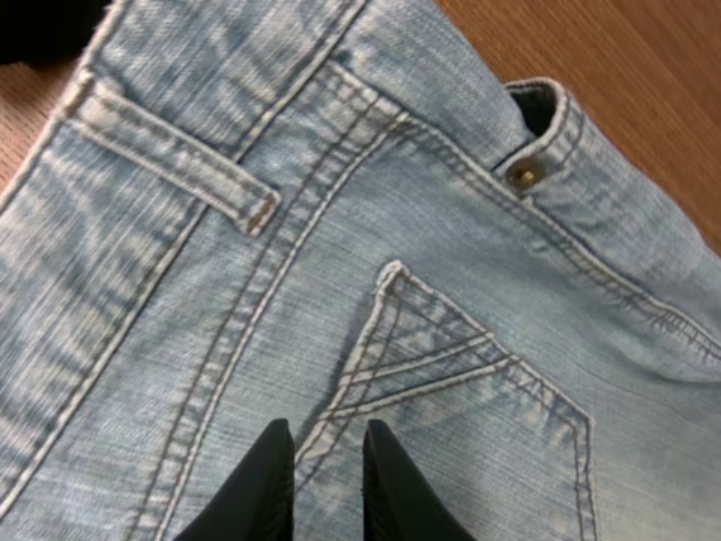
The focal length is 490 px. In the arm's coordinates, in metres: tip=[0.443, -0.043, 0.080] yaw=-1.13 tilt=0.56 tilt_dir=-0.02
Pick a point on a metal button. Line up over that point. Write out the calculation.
Metal button: at (527, 178)
Going straight down, the gripper lands at: (268, 374)
Offset right in the picture ~ 0.089 m
Offset up in the picture ~ 0.071 m
Picture right, in the arm's axes = (cos(yaw), sin(yaw)) = (cos(-1.13), sin(-1.13)) = (0.427, -0.904)
Picture up, in the arm's axes = (-sin(yaw), cos(yaw)) = (0.904, 0.427)
Move = offset right * picture right + offset up * picture up = 0.089 * (0.427, -0.904) + 0.071 * (0.904, 0.427) = (0.102, -0.050) m
New position = tip + move = (0.443, -0.043) + (0.102, -0.050) = (0.545, -0.093) m
Distance to move = sqrt(0.102**2 + (-0.050)**2) = 0.114 m
Lined up to begin with (within 0.02 m)? 0.114 >= 0.02, so no
